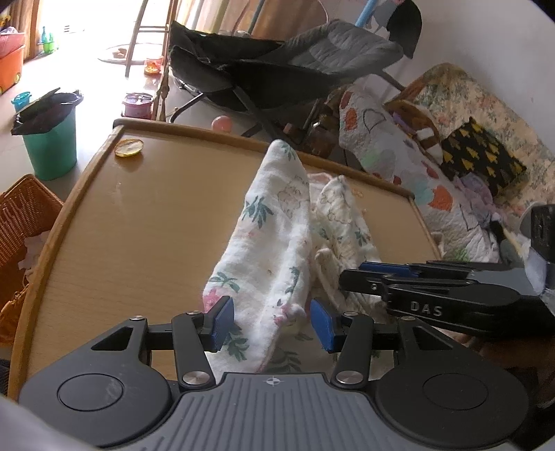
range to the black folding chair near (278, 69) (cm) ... 63.2
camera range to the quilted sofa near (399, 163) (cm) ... 85.7
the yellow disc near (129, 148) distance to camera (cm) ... 24.8
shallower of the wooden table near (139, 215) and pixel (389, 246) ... wooden table near (139, 215)
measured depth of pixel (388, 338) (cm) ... 8.9
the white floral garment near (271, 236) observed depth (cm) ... 21.6
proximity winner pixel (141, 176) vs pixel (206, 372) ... pixel (206, 372)
